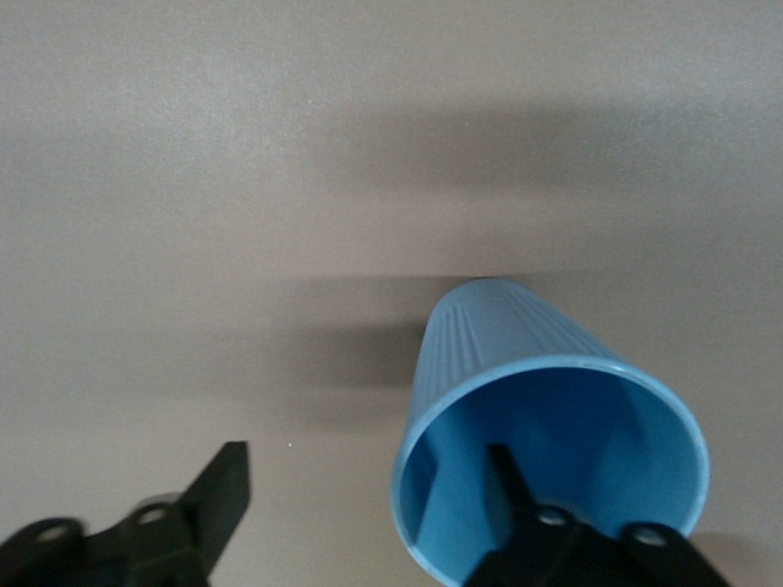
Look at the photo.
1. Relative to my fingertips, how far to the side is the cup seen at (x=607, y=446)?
right by 83 millimeters
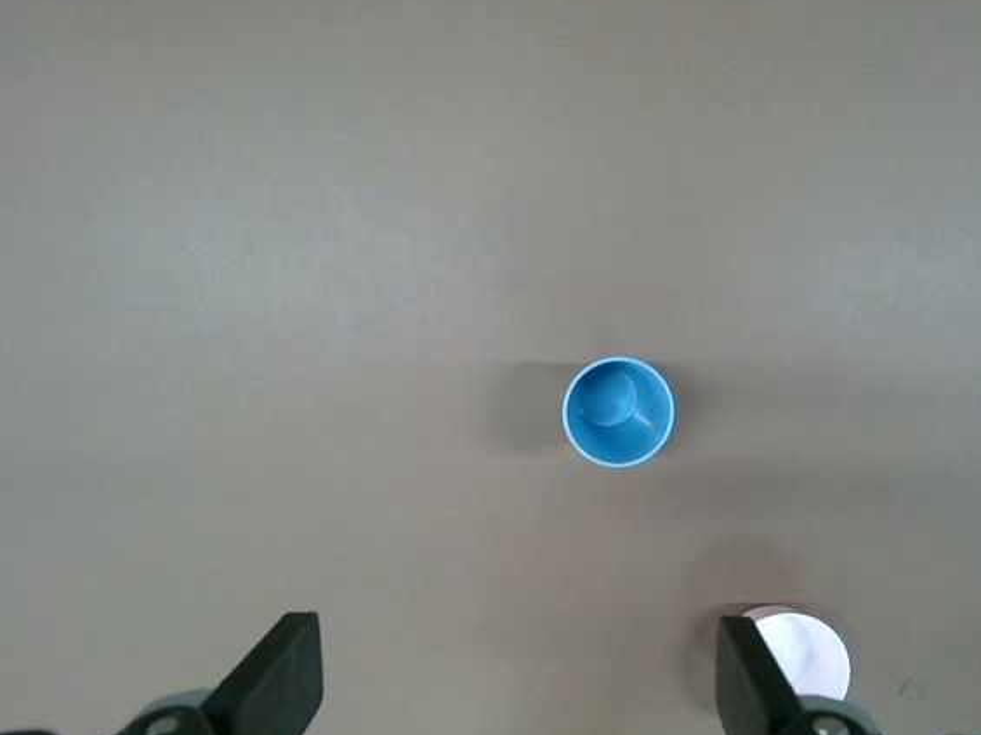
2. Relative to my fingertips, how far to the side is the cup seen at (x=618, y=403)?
right by 61 millimeters
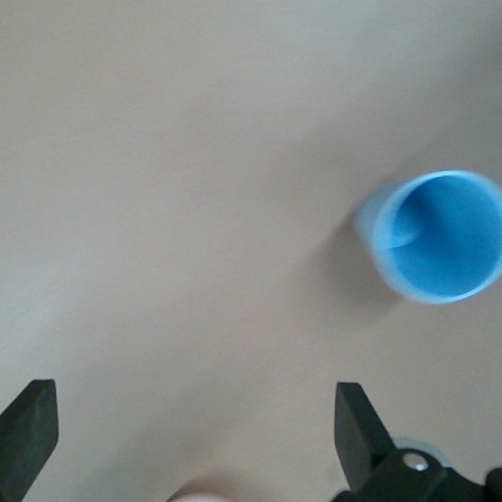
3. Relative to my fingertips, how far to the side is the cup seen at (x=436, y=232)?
right by 176 millimeters
